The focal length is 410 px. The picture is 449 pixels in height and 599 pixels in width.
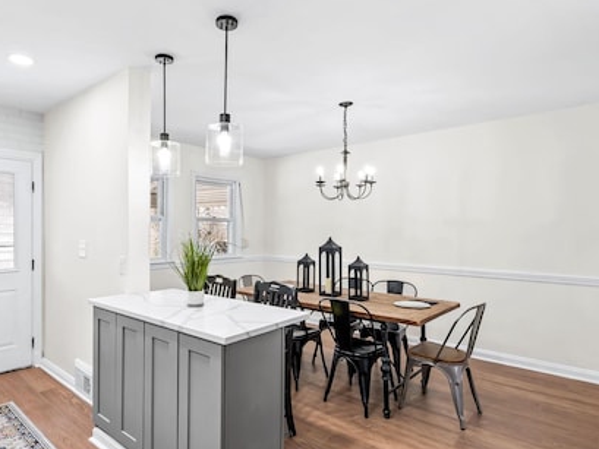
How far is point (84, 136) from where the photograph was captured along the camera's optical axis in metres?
3.21

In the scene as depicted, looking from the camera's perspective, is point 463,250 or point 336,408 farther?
point 463,250

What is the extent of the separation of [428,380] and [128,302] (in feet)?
9.08

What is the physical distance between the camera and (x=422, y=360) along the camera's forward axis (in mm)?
3140

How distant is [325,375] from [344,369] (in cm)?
29

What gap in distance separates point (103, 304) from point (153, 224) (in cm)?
286

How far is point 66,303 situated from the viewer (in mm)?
3345

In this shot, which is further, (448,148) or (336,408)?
(448,148)

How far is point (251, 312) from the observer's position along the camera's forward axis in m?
2.21

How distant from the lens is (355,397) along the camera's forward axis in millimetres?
3450

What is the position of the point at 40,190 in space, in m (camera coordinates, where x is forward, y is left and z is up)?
(3.69, 2.54, 0.33)

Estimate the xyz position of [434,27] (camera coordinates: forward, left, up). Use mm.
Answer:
(2483, -752, 1131)

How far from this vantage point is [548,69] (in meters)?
3.22

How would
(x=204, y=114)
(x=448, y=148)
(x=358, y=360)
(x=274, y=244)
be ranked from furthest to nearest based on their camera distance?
(x=274, y=244), (x=448, y=148), (x=204, y=114), (x=358, y=360)

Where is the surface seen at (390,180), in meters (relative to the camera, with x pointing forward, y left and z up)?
(5.32, -1.10, 0.55)

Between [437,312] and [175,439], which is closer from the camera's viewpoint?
[175,439]

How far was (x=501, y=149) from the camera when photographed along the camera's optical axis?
15.0 ft

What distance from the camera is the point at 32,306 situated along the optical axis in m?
3.65

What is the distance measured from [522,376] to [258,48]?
379 cm

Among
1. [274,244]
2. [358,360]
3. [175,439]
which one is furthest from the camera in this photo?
[274,244]

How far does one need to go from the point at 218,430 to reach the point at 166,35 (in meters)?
2.21

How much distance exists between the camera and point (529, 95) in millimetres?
3805

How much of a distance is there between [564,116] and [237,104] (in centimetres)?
310
